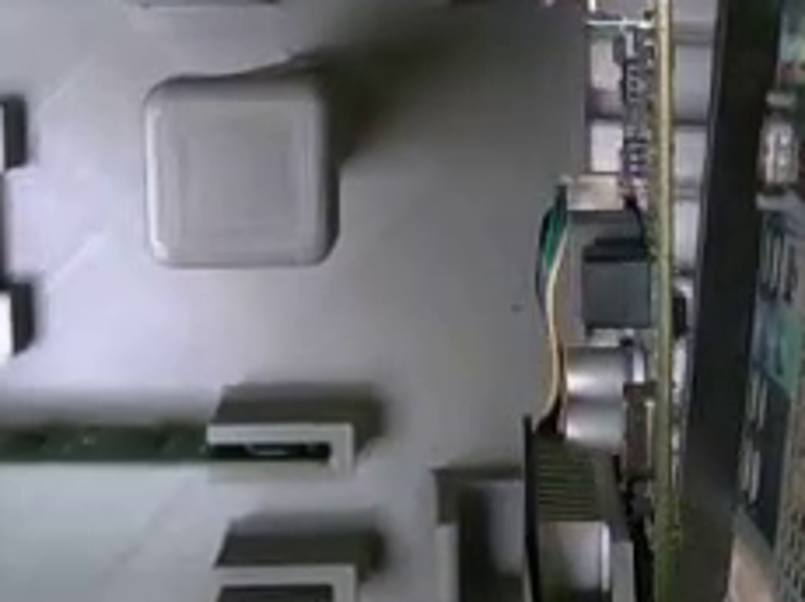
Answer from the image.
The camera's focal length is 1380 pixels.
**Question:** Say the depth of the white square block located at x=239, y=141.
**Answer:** 210 mm

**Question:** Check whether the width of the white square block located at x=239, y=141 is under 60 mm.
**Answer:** Yes

